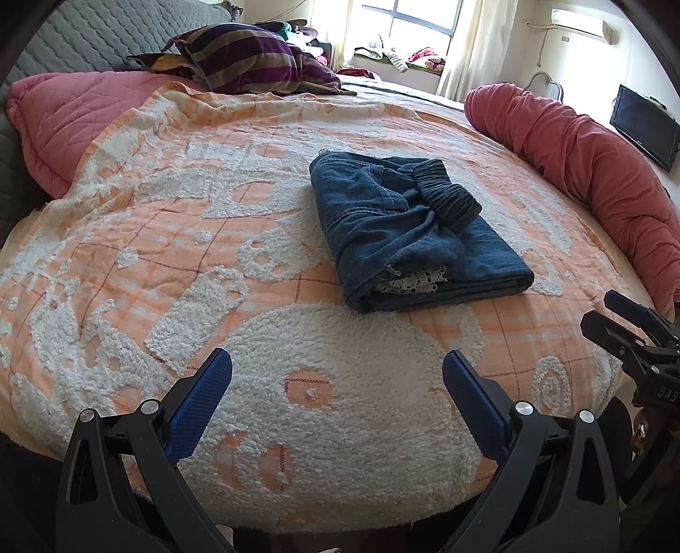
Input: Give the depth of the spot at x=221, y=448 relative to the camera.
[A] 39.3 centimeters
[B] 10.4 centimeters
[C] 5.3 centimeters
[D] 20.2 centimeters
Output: B
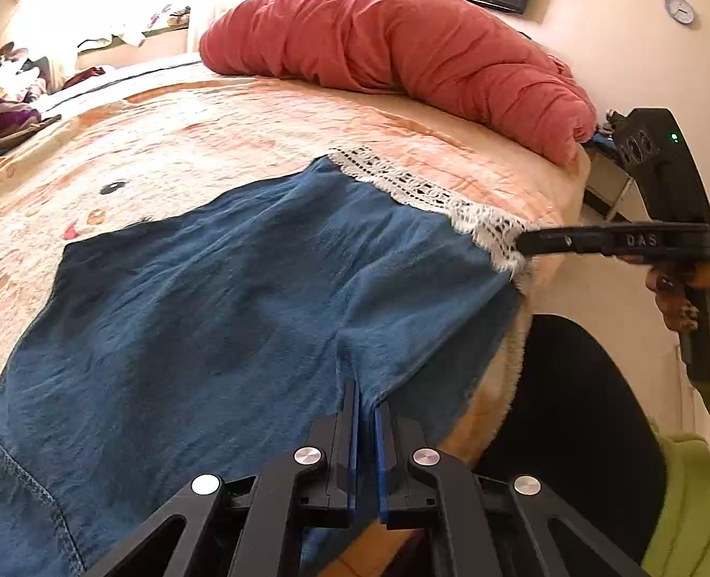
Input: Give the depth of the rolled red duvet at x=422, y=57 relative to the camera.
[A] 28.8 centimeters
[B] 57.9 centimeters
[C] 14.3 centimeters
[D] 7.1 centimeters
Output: B
